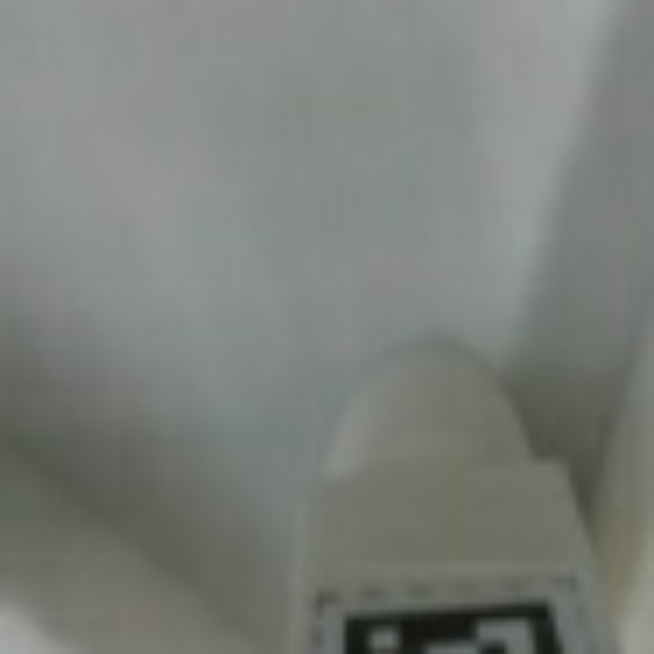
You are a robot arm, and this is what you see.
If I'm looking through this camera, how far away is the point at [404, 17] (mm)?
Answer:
151 mm
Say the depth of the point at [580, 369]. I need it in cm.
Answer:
15.5 cm
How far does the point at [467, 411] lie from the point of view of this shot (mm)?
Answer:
147 mm
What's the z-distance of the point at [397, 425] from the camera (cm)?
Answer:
14.7 cm
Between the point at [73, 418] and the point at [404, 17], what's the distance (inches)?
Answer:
2.2 in
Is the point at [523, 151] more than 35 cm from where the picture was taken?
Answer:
no
